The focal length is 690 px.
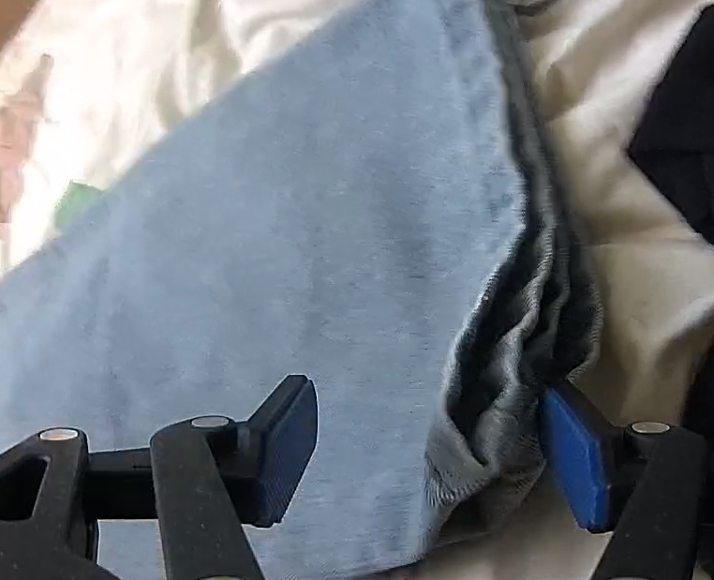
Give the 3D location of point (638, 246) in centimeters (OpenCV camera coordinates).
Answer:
(8.1, -1.2, 19.0)

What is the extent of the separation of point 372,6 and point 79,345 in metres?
0.243

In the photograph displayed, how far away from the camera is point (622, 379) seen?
0.603ft

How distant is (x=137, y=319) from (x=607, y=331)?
0.230m

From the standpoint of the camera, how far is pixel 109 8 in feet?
1.693

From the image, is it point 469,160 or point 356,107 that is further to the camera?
point 356,107

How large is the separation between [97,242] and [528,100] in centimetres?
28.0

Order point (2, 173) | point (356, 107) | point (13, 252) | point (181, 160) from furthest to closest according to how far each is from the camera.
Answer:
point (2, 173)
point (13, 252)
point (181, 160)
point (356, 107)

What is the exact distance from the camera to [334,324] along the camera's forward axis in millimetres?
246

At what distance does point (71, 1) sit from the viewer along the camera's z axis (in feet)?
1.956

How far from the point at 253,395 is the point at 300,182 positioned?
85 millimetres

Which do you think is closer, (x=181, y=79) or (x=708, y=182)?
(x=708, y=182)

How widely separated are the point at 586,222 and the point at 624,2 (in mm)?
71

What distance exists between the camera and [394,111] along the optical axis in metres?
0.249

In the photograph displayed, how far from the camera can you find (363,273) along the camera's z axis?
0.792 feet

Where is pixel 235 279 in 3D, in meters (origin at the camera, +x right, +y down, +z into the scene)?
(-0.050, -0.004, 0.287)

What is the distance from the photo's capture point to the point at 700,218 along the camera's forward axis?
6.95 inches

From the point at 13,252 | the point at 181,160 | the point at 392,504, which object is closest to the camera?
the point at 392,504

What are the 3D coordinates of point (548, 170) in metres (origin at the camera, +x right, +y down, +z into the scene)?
(0.056, -0.035, 0.199)

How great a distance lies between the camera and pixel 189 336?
30.1 centimetres

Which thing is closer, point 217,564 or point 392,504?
point 217,564

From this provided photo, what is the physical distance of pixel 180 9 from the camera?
417mm
